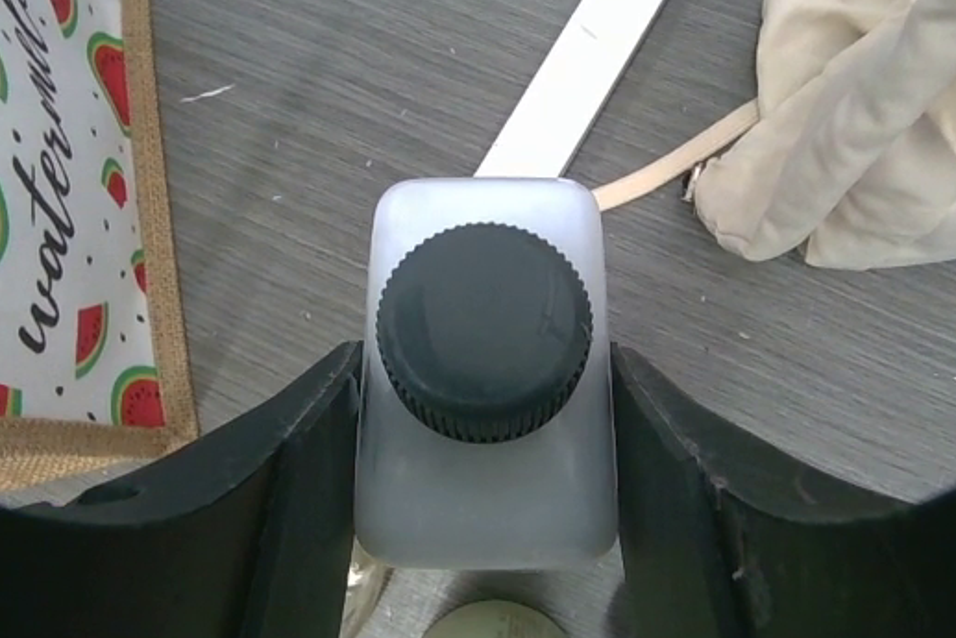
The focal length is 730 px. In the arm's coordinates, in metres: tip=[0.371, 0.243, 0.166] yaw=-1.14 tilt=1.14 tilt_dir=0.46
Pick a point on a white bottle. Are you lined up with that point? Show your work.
White bottle: pixel (483, 470)
Going straight down, the gripper lands at: (486, 361)
Offset right in the picture ≈ 0.001 m
Offset up in the picture ≈ -0.021 m
Picture right, in the arm's axes = (cos(yaw), sin(yaw)) = (cos(-1.14), sin(-1.14)) = (0.418, -0.909)
Picture up, in the arm's axes = (-sin(yaw), cos(yaw)) = (0.909, 0.418)
Move = offset right * picture right + offset up * picture up = 0.001 * (0.418, -0.909) + (-0.021) * (0.909, 0.418) = (-0.019, -0.010) m
New position = tip + move = (0.371, 0.243) + (-0.019, -0.010) = (0.352, 0.233) m
Distance to move = sqrt((-0.019)^2 + (-0.010)^2) = 0.021 m
Lined up (within 0.02 m)? 0.021 >= 0.02, so no
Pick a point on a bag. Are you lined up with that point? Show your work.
Bag: pixel (52, 372)
Going straight down, the gripper lands at: (486, 361)
Offset right in the picture ≈ -0.148 m
Offset up in the picture ≈ 0.009 m
Picture right, in the arm's axes = (cos(yaw), sin(yaw)) = (cos(-1.14), sin(-1.14)) = (0.418, -0.909)
Picture up, in the arm's axes = (-sin(yaw), cos(yaw)) = (0.909, 0.418)
Move = offset right * picture right + offset up * picture up = -0.148 * (0.418, -0.909) + 0.009 * (0.909, 0.418) = (-0.054, 0.138) m
New position = tip + move = (0.371, 0.243) + (-0.054, 0.138) = (0.317, 0.381) m
Distance to move = sqrt((-0.054)^2 + 0.138^2) = 0.148 m
Lined up (within 0.02 m)? 0.148 >= 0.02, so no
